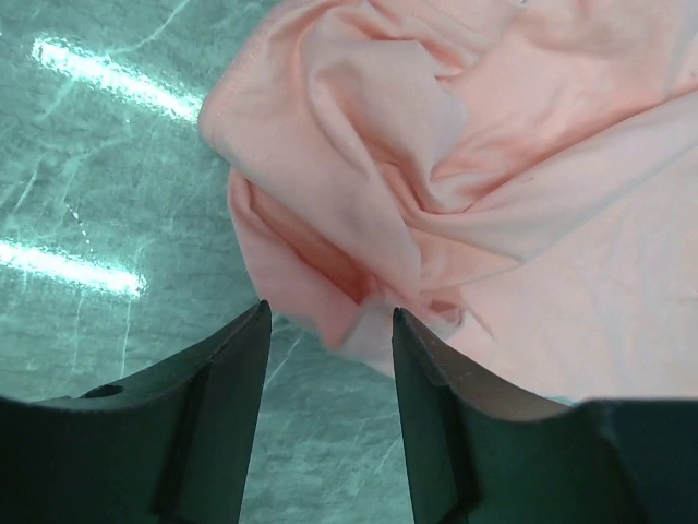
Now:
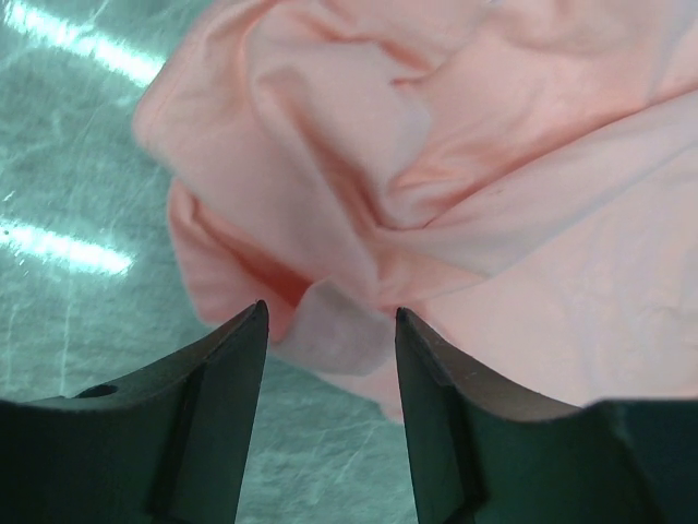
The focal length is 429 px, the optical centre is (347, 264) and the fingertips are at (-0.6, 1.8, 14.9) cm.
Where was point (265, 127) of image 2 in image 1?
[318, 120]
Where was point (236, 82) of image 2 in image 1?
[292, 79]
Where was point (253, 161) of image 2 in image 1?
[307, 151]
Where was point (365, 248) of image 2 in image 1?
[409, 234]
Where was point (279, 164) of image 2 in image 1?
[330, 155]
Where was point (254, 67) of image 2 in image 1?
[313, 62]
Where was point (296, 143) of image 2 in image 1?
[347, 134]
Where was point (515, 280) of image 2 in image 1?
[545, 267]
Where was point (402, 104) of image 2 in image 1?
[444, 96]
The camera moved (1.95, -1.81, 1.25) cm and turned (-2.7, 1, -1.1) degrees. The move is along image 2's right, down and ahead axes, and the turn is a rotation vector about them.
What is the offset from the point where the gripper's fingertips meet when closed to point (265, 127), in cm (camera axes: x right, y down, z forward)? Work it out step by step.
In image 1: (318, 120)
Lens distortion: small
With the camera's turn undone = (318, 120) rotated by (2.7, -1, 1.1) degrees = (313, 96)
Disparity in x = 313 - 265 = 48 px
Pixels from centre = 313 - 347 = -34 px
Depth = (focal length * move right - pixels from centre * move ahead) / disparity = (429 * 1.95 - (-34) * 1.25) / 48 = (836.55 - (-42.5)) / 48 = 879.05 / 48 = 18.3 cm
Right of the camera = (x - centre x) * depth / focal length = (265 - 347) * 18.3 / 429 = -3.5 cm
Down from the camera = (y - centre y) * depth / focal length = (127 - 264) * 18.3 / 429 = -5.8 cm
Offset = (right, down, depth) - fingertips = (-3.5, -5.8, 18.3) - (-0.6, 1.8, 14.9) = (-2.9, -7.6, 3.4) cm
Would the fingertips close on that exact spot? no
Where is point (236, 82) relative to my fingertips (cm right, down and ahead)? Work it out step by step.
In image 1: (292, 79)
Lens distortion: small
With the camera's turn undone = (292, 79) rotated by (2.7, -1, 1.1) degrees = (287, 53)
Disparity in x = 287 - 236 = 51 px
Pixels from centre = 287 - 347 = -60 px
Depth = (focal length * move right - pixels from centre * move ahead) / disparity = (429 * 1.95 - (-60) * 1.25) / 51 = (836.55 - (-75)) / 51 = 911.55 / 51 = 17.9 cm
Right of the camera = (x - centre x) * depth / focal length = (236 - 347) * 17.9 / 429 = -4.6 cm
Down from the camera = (y - centre y) * depth / focal length = (82 - 264) * 17.9 / 429 = -7.6 cm
Offset = (right, down, depth) - fingertips = (-4.6, -7.6, 17.9) - (-0.6, 1.8, 14.9) = (-4.0, -9.4, 3.0) cm
Would the fingertips close on that exact spot? no
